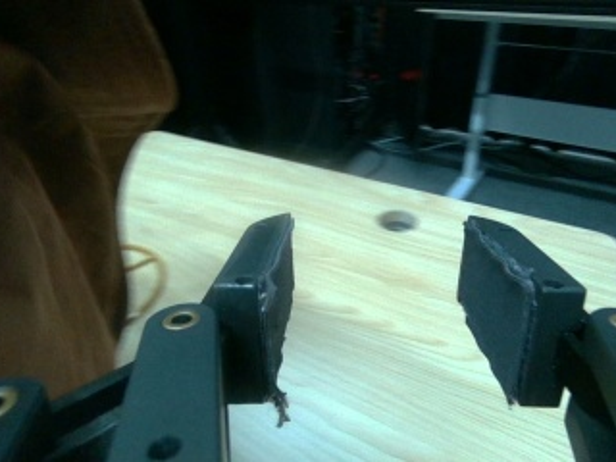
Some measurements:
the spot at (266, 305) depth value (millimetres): 74
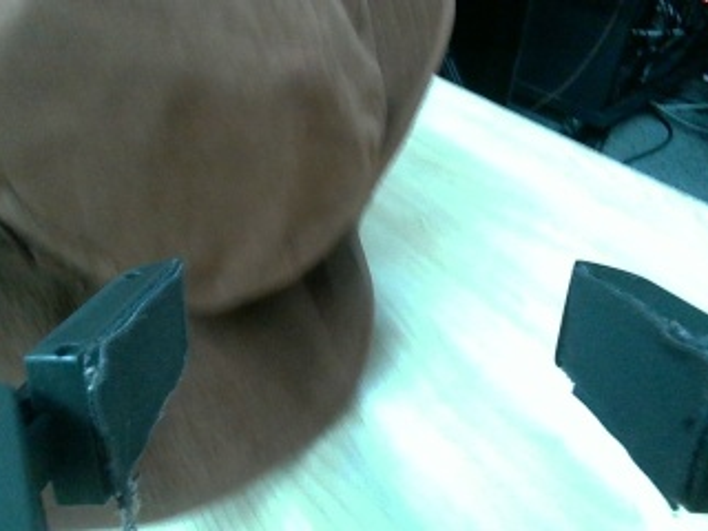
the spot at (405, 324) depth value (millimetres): 308
